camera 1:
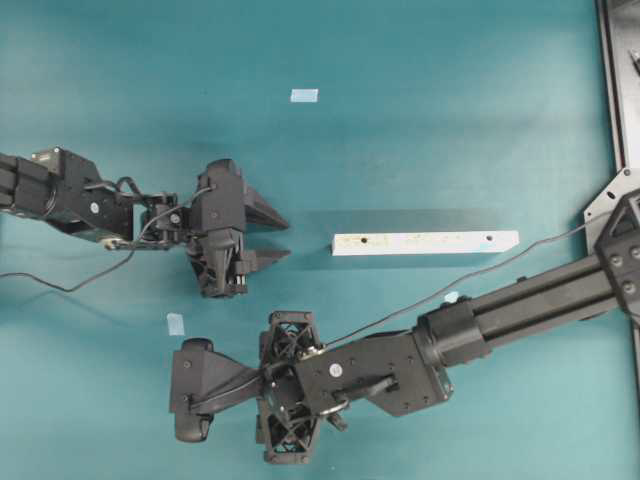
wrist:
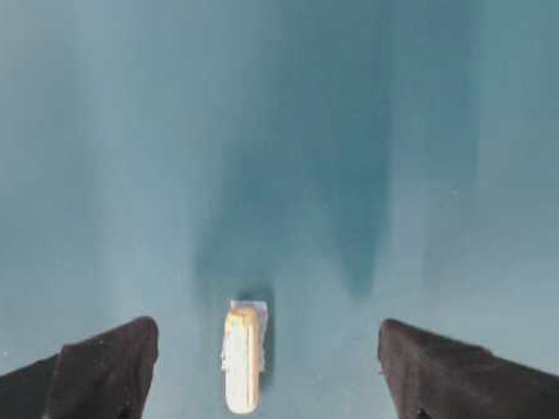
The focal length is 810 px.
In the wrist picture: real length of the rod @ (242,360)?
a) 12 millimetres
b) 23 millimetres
b) 23 millimetres
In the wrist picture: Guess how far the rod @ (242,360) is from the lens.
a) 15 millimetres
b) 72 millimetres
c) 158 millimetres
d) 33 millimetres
c) 158 millimetres
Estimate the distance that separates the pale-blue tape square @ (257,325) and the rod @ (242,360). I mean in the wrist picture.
8 millimetres
